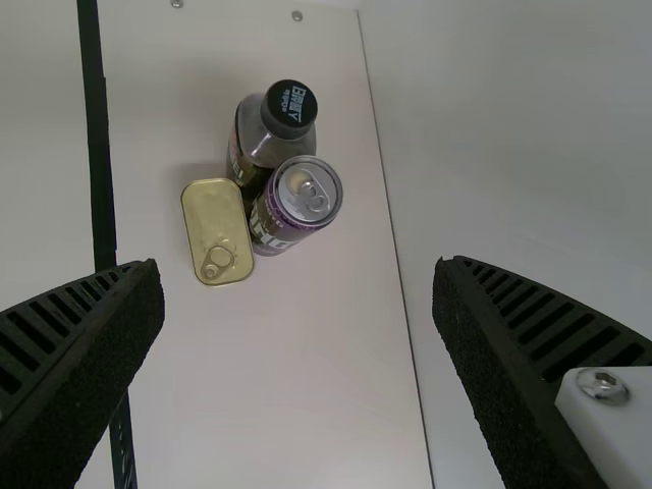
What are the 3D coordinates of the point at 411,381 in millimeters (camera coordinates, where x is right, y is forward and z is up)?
(97, 462, -159)

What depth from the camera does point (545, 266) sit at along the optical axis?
0.976ft

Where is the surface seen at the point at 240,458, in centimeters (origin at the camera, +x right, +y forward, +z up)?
(-8.3, 38.6, -20.9)

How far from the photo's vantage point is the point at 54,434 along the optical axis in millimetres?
66

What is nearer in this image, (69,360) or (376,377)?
(69,360)

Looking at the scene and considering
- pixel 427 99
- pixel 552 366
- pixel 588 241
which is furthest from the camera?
pixel 427 99

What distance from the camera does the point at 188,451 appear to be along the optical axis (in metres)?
0.372

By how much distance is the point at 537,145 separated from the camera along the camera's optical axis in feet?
0.961

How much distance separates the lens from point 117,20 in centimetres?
41.6

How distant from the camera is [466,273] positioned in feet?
0.332

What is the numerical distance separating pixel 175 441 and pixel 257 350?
109 mm

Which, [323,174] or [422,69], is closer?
[323,174]

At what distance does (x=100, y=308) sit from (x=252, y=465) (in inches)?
14.28

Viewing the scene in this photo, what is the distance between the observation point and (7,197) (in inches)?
14.09

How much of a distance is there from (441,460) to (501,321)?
16.95 inches

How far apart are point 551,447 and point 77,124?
45.4 centimetres

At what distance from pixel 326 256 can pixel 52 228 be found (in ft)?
0.881

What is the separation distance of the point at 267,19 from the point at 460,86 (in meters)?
0.257

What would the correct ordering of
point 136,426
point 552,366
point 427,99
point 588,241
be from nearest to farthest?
point 552,366 < point 588,241 < point 136,426 < point 427,99

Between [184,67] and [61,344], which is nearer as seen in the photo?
[61,344]

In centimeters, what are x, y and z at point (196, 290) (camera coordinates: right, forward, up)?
(-13.0, 39.9, -4.7)

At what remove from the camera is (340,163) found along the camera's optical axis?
18.81 inches

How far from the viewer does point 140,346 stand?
0.099 meters
